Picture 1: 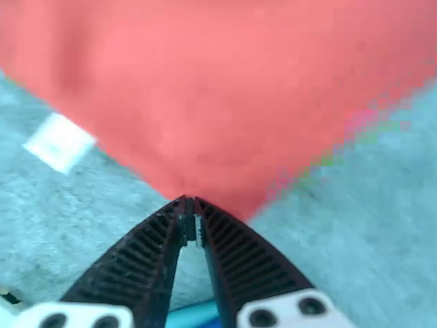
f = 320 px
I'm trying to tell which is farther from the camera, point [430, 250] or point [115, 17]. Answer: Point [430, 250].
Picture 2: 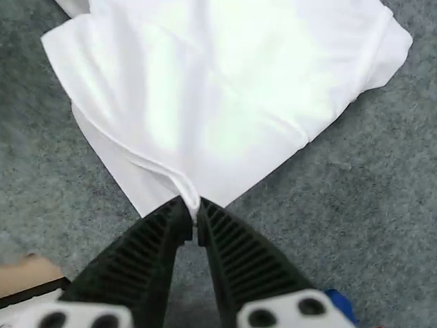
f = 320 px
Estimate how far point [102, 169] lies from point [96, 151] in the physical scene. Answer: 13 mm.
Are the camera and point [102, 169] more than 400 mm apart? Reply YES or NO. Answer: NO.
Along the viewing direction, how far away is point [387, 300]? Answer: 266 mm.
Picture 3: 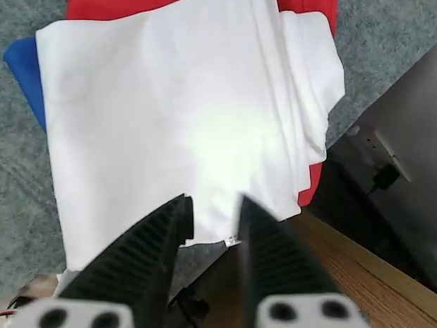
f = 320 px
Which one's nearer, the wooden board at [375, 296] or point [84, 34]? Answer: Point [84, 34].
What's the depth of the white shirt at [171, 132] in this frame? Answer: 200 mm.
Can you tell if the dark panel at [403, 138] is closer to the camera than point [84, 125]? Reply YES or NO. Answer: NO.
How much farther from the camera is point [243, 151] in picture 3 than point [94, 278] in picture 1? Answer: 109 mm.
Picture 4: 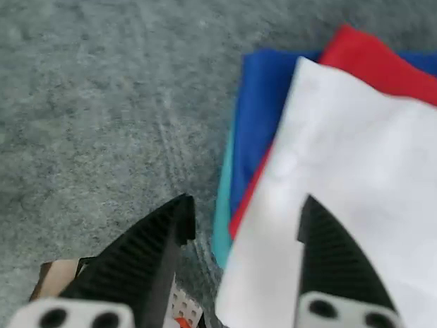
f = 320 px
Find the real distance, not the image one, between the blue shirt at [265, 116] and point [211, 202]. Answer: 78 mm.
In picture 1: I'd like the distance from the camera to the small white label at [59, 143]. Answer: 152 mm.
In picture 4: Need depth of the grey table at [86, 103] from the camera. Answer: 208 mm.
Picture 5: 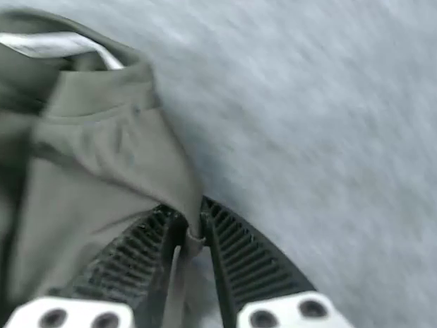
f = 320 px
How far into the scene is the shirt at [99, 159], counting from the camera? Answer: 138 mm.
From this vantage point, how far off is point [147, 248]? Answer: 100 mm.
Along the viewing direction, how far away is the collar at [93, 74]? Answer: 138 mm.
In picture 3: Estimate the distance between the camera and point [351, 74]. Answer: 303 mm.
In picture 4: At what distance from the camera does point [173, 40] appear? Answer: 197 mm.
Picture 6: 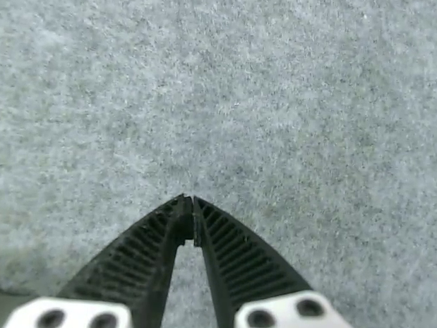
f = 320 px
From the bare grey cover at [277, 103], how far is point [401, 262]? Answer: 111 mm.
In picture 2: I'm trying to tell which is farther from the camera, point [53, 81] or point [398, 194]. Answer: Point [398, 194].
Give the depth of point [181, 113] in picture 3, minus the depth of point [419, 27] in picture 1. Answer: 83 mm.
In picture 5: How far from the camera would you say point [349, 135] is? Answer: 187 mm.
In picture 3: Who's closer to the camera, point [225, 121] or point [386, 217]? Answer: Point [225, 121].
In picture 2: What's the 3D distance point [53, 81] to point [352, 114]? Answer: 203 mm.
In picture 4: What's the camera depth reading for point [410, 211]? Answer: 173 mm.
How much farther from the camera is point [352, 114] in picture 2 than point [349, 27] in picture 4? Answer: 55 mm.
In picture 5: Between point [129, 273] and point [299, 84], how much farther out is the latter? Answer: 95 mm.
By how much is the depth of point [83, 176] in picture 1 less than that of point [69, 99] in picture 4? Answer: 47 mm.
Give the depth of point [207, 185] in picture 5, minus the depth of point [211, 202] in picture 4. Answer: -51 mm.
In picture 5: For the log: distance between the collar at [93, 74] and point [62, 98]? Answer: 17 mm.
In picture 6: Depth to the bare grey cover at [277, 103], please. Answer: 174 mm.
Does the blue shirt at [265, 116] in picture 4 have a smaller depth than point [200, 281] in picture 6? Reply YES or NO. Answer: NO.
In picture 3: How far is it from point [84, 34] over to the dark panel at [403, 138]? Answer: 811 mm.
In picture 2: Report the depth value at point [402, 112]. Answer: 242 mm.
